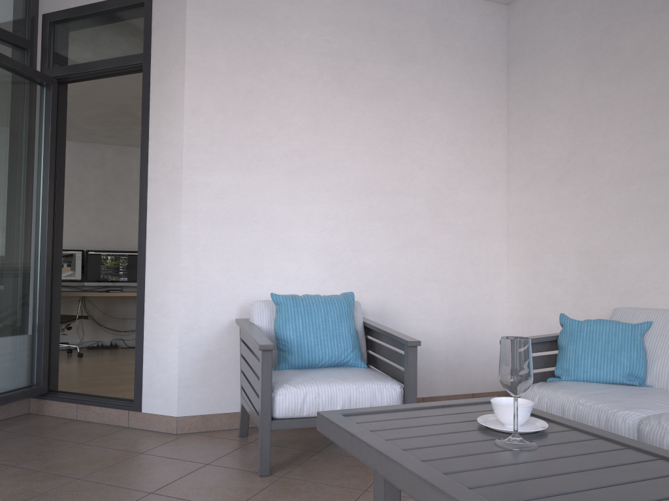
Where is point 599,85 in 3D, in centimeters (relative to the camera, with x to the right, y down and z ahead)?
(157, -98, 344)

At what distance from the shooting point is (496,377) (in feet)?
13.5

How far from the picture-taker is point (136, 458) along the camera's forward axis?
2.83m

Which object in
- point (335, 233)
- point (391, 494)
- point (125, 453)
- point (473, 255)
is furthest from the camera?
point (473, 255)

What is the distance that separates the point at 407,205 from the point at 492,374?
4.44ft

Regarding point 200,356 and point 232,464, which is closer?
point 232,464

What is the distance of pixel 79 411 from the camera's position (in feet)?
11.6

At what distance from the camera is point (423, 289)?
390cm

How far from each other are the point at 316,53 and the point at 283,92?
348 mm

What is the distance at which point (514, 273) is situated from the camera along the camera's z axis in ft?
13.4

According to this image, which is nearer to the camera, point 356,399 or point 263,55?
point 356,399

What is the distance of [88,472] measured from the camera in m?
2.63

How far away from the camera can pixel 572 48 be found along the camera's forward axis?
12.0 feet

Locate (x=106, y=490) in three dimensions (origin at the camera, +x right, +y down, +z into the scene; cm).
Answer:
(-95, 100, 242)

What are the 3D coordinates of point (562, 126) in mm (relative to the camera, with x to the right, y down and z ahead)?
(1457, -792, 3708)

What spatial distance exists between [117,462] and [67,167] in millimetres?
5714

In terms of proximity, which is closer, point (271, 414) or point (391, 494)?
point (391, 494)

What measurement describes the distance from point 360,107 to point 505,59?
1264 millimetres

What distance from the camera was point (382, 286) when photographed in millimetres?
3783

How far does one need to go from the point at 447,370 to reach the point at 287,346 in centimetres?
140

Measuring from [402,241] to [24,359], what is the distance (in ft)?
8.09

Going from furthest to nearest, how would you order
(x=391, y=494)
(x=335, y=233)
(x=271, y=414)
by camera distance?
(x=335, y=233)
(x=271, y=414)
(x=391, y=494)

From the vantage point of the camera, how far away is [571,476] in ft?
4.29
